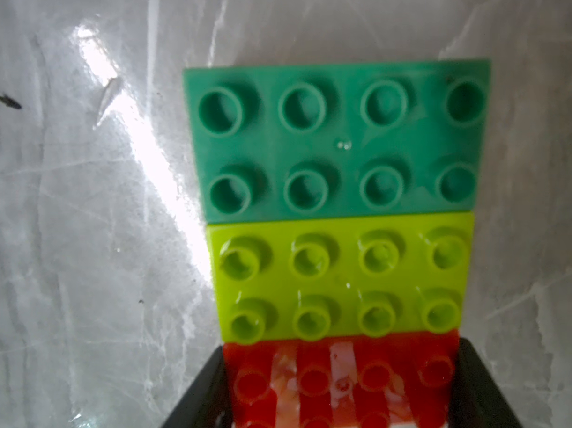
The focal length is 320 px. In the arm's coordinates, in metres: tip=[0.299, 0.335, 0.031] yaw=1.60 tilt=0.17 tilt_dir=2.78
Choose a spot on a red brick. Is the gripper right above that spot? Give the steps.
Red brick: pixel (339, 386)
Spot straight below the gripper: (319, 364)
Gap right in the picture ≈ 0.004 m
Gap up in the picture ≈ 0.006 m, after correcting for the viewing angle (in raw pixels, the point is below the landing spot)
Picture right, in the arm's axes = (cos(yaw), sin(yaw)) = (cos(1.60), sin(1.60)) = (-0.029, 1.000)
Picture up, in the arm's axes = (-sin(yaw), cos(yaw)) = (-1.000, -0.029)
Move = gap right × picture right + gap up × picture up = 0.004 × (-0.029, 1.000) + 0.006 × (-1.000, -0.029) = (-0.006, 0.004) m
Goal = tip + move = (0.299, 0.335) + (-0.006, 0.004) = (0.293, 0.339) m
Length of the move = √((-0.006)² + 0.004²) = 0.007 m
Lined up (within 0.02 m)? 0.007 < 0.02, so yes
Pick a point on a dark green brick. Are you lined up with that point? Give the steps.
Dark green brick: pixel (337, 139)
Spot straight below the gripper: (319, 364)
Gap right in the picture ≈ 0.002 m
Gap up in the picture ≈ 0.066 m
Picture right, in the arm's axes = (cos(yaw), sin(yaw)) = (cos(1.60), sin(1.60)) = (-0.029, 1.000)
Picture up, in the arm's axes = (-sin(yaw), cos(yaw)) = (-1.000, -0.029)
Move = gap right × picture right + gap up × picture up = 0.002 × (-0.029, 1.000) + 0.066 × (-1.000, -0.029) = (-0.066, 0.000) m
Goal = tip + move = (0.299, 0.335) + (-0.066, 0.000) = (0.233, 0.335) m
Length of the move = √((-0.066)² + 0.000²) = 0.066 m
Lined up (within 0.02 m)? 0.066 ≥ 0.02, so no
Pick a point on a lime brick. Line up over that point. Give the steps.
Lime brick: pixel (339, 278)
Spot straight below the gripper: (319, 364)
Gap right in the picture ≈ 0.003 m
Gap up in the picture ≈ 0.036 m
Picture right, in the arm's axes = (cos(yaw), sin(yaw)) = (cos(1.60), sin(1.60)) = (-0.029, 1.000)
Picture up, in the arm's axes = (-sin(yaw), cos(yaw)) = (-1.000, -0.029)
Move = gap right × picture right + gap up × picture up = 0.003 × (-0.029, 1.000) + 0.036 × (-1.000, -0.029) = (-0.036, 0.002) m
Goal = tip + move = (0.299, 0.335) + (-0.036, 0.002) = (0.263, 0.337) m
Length of the move = √((-0.036)² + 0.002²) = 0.036 m
Already lined up (within 0.02 m)? 0.036 ≥ 0.02, so no
